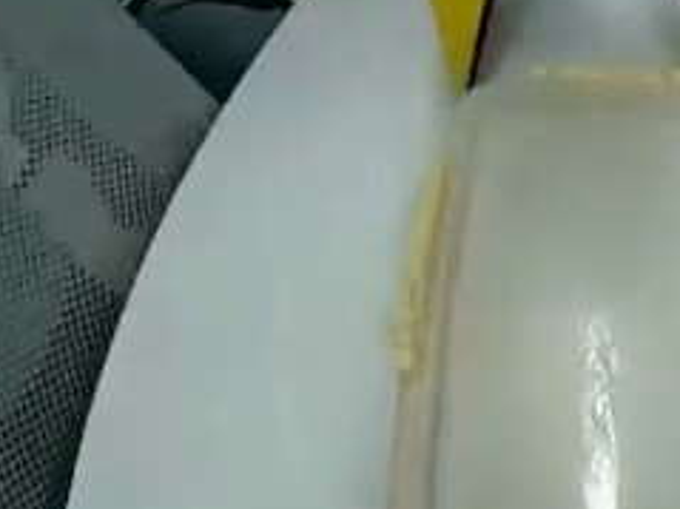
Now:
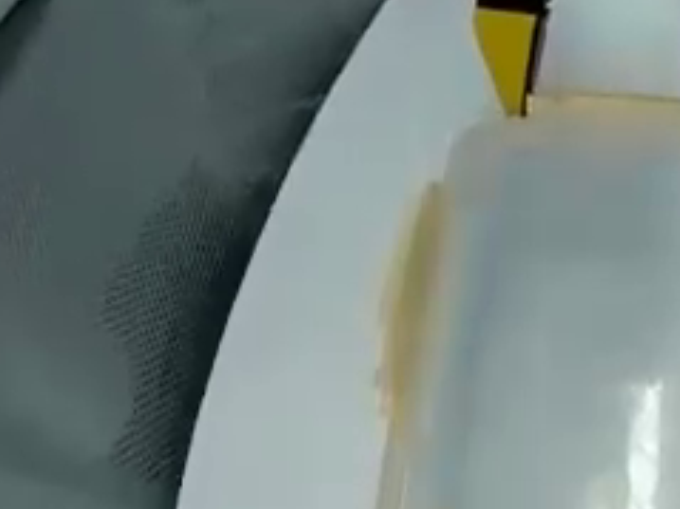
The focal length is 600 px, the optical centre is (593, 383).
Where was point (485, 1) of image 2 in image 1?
moved
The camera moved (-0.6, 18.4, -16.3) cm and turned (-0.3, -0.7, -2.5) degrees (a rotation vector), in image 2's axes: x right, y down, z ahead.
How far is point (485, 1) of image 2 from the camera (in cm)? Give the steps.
Match in image 1: it moved, so can't triangulate
Depth by eye ≈ 16.9 cm
